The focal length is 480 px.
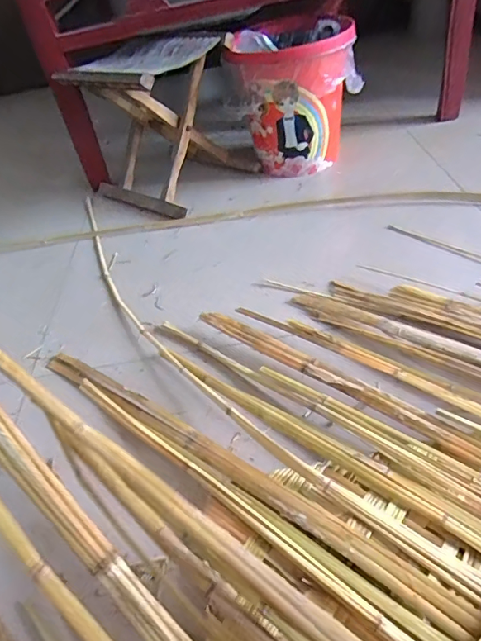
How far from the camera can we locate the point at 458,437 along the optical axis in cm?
52.7

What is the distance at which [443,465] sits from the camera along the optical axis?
505 millimetres

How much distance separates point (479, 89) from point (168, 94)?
2.985 feet

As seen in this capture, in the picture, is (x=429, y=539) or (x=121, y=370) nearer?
(x=429, y=539)

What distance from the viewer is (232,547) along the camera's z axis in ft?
1.38

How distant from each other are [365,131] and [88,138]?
70.0cm

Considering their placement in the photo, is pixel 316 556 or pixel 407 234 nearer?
pixel 316 556

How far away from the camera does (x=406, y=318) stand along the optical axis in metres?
0.70

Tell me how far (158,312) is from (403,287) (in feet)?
1.33

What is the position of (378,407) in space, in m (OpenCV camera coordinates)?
(0.165, 0.104, 0.570)

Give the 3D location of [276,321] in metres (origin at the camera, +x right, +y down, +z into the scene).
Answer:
(0.054, 0.002, 0.722)

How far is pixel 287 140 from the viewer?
1060mm

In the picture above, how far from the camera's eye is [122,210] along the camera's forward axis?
3.727ft

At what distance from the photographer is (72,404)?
696 millimetres

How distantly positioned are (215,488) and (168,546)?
85 millimetres

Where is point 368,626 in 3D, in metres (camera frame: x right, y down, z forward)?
(0.111, 0.265, 0.413)

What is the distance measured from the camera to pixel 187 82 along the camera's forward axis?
105.8 centimetres

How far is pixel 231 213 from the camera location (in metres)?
1.01

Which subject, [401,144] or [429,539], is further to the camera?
[401,144]

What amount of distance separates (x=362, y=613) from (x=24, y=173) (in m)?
1.40

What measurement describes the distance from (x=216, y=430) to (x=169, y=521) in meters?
0.18

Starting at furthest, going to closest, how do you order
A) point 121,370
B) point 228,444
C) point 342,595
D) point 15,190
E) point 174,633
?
1. point 15,190
2. point 121,370
3. point 228,444
4. point 342,595
5. point 174,633

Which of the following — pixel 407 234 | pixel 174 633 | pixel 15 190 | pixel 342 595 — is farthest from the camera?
pixel 15 190
